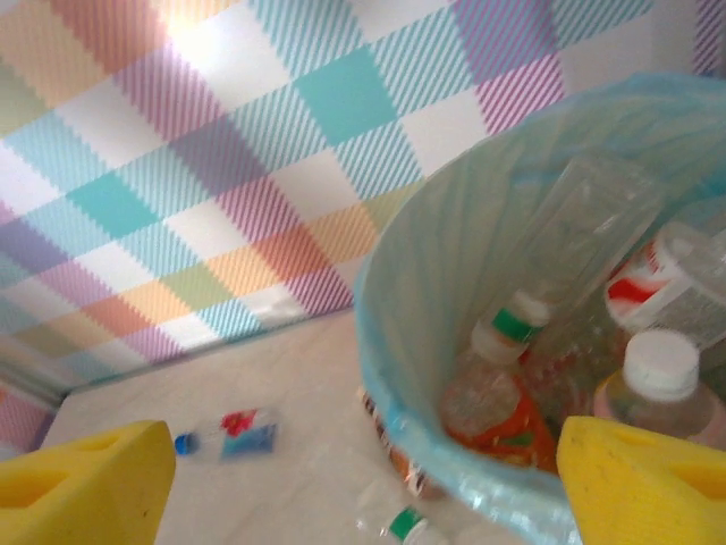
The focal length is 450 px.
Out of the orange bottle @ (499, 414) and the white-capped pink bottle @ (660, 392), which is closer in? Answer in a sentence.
Of the orange bottle @ (499, 414) and the white-capped pink bottle @ (660, 392), the camera is closer to the white-capped pink bottle.
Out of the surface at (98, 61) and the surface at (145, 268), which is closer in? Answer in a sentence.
Of the surface at (98, 61) and the surface at (145, 268), the camera is closer to the surface at (98, 61).
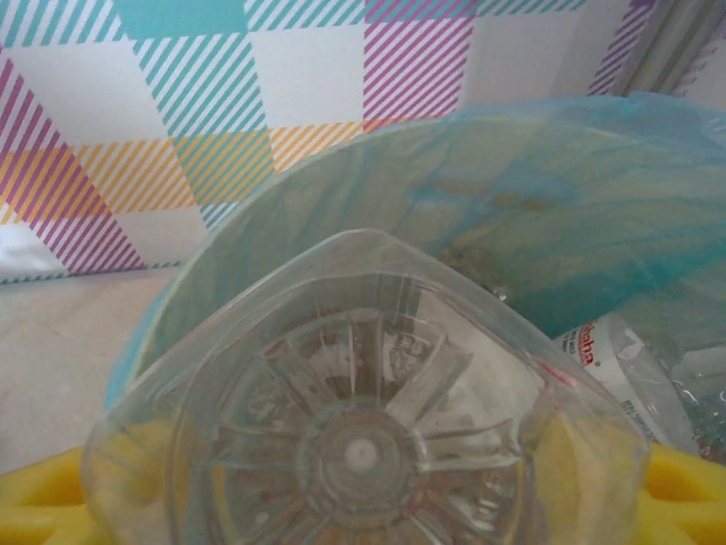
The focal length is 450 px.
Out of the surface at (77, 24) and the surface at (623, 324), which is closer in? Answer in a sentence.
Of the surface at (77, 24) and the surface at (623, 324), the camera is closer to the surface at (623, 324).
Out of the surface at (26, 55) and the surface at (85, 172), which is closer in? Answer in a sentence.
Of the surface at (26, 55) and the surface at (85, 172), the camera is closer to the surface at (26, 55).
